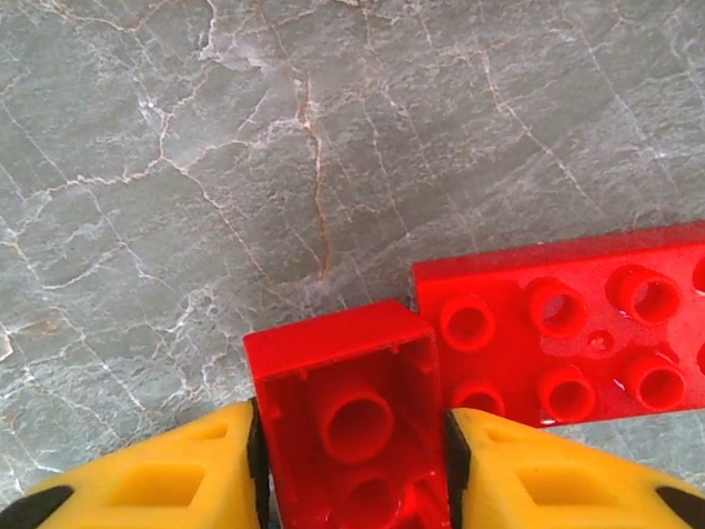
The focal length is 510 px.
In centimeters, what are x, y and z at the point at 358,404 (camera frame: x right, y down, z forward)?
(0.1, 2.5, 9.0)

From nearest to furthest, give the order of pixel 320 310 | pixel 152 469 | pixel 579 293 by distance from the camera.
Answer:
pixel 152 469, pixel 579 293, pixel 320 310

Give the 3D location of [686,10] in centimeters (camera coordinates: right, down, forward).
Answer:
(6.6, -5.0, 9.6)

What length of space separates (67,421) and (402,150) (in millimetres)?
102

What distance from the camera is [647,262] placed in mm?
91

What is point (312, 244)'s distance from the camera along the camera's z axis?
0.11 m

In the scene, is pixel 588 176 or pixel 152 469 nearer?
pixel 152 469

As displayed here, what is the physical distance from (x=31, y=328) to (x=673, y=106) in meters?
0.15

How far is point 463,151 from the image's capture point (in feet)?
0.34

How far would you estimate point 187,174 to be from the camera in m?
0.11

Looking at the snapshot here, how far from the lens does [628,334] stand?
94 mm

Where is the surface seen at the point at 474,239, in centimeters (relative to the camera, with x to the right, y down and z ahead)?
(2.6, -0.5, 10.8)

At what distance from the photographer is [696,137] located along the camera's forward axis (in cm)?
10.1

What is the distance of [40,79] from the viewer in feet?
0.35

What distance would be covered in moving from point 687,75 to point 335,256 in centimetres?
8.1

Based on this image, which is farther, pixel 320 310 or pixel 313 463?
pixel 320 310

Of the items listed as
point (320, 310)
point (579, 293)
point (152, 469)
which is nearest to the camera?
point (152, 469)

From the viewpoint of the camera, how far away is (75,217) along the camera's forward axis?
0.369ft

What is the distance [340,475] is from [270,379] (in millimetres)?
23

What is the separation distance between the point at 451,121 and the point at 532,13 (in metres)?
0.03

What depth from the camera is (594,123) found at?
3.99 inches

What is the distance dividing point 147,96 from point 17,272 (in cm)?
5.1

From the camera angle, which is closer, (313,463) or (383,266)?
(313,463)
